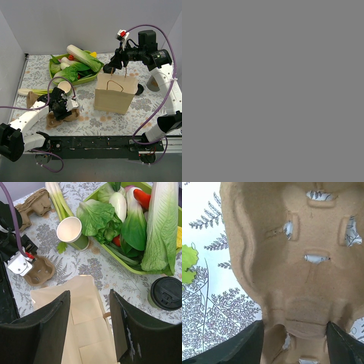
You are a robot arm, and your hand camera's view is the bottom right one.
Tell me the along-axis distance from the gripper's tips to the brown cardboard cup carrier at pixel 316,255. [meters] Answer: ~0.044 m.
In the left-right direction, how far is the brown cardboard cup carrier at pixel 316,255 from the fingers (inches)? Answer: Right: 0.6 in.
